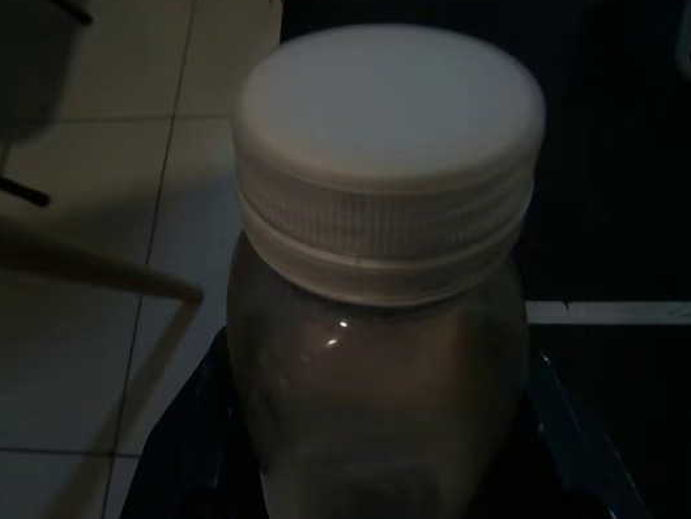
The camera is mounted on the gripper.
**Which one is less deep in the scene, pixel (46, 462) or pixel (20, 124)? Format: JSON**
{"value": "pixel (46, 462)"}

**which one is more distant pixel (157, 195) or the white screw cap near (391, 132)
Format: JSON**
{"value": "pixel (157, 195)"}

**Camera-to-pixel (272, 38) range, in centimeters? Roughly is fine. Format: JSON**
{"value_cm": 102}

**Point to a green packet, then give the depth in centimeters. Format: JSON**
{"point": null, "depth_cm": null}

